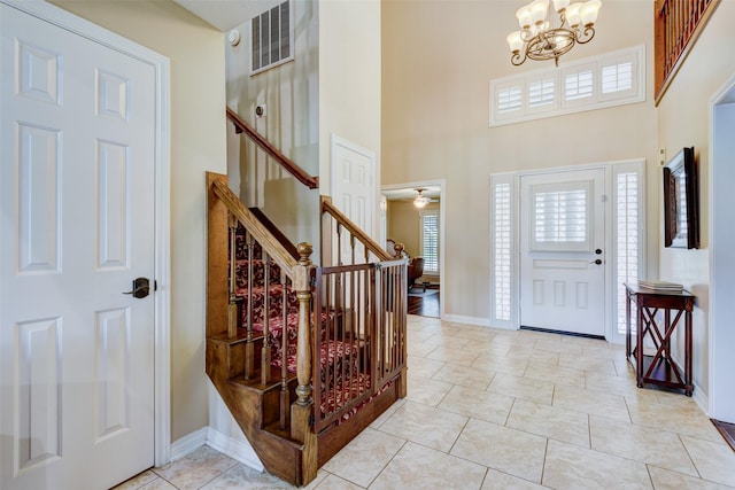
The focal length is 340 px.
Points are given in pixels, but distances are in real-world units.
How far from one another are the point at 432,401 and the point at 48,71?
9.42 ft

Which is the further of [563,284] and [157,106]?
[563,284]

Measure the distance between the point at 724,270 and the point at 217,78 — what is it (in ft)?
11.3

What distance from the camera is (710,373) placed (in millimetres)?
2287

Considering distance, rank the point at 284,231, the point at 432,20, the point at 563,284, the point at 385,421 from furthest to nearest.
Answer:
1. the point at 432,20
2. the point at 563,284
3. the point at 284,231
4. the point at 385,421

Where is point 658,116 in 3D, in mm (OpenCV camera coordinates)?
(3131, -1384, 3678)

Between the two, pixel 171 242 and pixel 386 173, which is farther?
pixel 386 173

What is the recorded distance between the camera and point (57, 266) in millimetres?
1476

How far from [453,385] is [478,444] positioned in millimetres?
844

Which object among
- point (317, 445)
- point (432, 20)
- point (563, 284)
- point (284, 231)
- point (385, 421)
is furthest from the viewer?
point (432, 20)

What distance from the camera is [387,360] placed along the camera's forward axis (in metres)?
2.41

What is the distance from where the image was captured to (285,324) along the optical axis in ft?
5.70

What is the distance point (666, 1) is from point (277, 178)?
13.9 feet

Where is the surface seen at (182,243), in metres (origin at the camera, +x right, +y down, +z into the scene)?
(-1.05, -0.01, 1.94)

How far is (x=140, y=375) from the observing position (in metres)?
1.75

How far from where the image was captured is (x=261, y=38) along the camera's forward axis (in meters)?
3.61

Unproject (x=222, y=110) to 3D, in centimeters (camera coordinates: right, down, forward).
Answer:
(-91, -84, 213)

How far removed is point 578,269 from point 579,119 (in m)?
1.81

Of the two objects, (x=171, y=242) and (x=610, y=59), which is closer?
(x=171, y=242)

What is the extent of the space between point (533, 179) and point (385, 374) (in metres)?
3.36

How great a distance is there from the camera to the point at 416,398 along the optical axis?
2.61m

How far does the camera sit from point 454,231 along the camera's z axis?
196 inches

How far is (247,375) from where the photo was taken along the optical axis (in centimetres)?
191
